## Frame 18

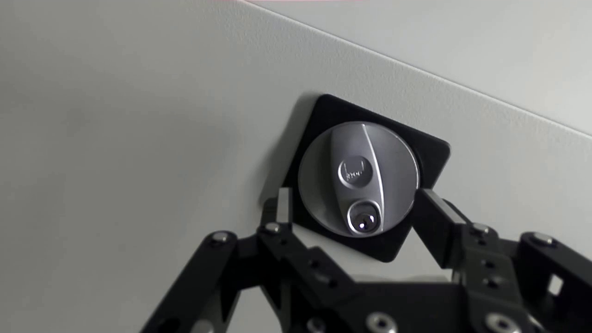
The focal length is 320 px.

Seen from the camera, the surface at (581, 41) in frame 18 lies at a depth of 19.5 cm.
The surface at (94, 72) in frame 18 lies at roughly 23.7 cm from the camera.
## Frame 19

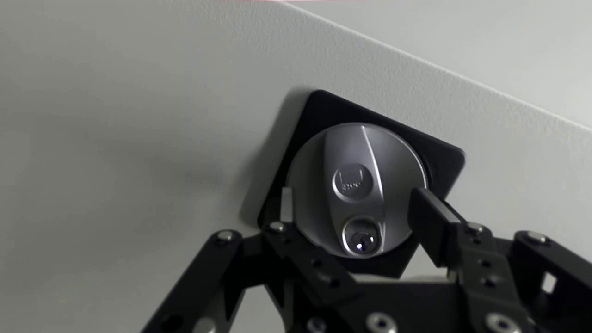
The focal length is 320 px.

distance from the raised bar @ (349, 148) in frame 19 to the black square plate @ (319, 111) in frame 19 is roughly 2.9 cm
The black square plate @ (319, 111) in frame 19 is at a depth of 18.6 cm.
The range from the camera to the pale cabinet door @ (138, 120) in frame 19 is 20.3 cm.
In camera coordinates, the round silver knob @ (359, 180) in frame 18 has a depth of 21.1 cm.
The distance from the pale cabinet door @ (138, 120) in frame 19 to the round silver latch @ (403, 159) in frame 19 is 16.5 cm.
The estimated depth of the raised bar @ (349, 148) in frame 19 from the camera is 17.8 cm.
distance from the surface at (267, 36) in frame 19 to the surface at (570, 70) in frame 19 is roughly 16.6 cm
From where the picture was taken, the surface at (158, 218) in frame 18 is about 25.0 cm away.
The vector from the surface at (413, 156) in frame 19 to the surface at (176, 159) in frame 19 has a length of 14.6 cm.
